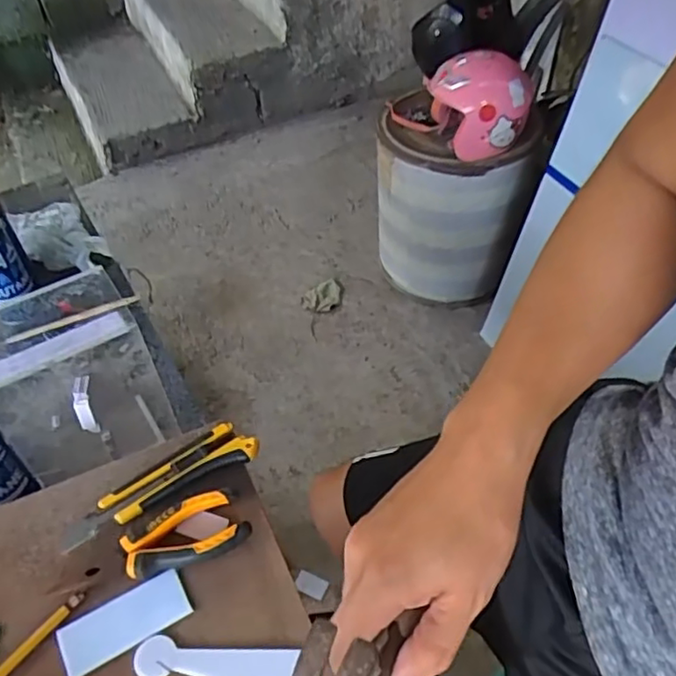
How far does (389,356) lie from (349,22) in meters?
1.329

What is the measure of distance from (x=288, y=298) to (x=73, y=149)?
4.018 ft

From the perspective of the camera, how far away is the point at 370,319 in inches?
66.90

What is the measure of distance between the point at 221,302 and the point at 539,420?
1474 mm

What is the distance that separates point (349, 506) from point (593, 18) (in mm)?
1746

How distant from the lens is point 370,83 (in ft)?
7.834

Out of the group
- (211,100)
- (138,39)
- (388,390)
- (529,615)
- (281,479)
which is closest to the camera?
(529,615)

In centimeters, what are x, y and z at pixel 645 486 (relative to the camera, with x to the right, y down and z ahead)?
(17.5, 8.5, 35.8)

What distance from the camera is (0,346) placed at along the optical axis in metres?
0.609

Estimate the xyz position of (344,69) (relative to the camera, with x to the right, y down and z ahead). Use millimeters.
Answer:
(24, -990, 2321)

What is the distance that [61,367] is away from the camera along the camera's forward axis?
61.2cm

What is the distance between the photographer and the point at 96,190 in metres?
2.138

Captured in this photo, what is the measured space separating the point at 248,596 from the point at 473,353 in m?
1.219

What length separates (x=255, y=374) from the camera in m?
1.568

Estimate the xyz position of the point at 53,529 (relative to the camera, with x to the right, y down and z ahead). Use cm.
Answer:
(-23.3, 15.7, 51.6)

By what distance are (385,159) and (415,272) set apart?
0.328m

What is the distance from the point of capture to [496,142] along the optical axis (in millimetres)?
1394

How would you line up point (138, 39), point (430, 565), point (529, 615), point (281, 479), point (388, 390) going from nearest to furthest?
point (430, 565)
point (529, 615)
point (281, 479)
point (388, 390)
point (138, 39)

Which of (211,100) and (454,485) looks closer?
(454,485)

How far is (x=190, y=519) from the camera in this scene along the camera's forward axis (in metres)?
0.514

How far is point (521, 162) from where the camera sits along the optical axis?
1.454m

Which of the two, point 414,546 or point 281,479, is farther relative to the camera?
point 281,479
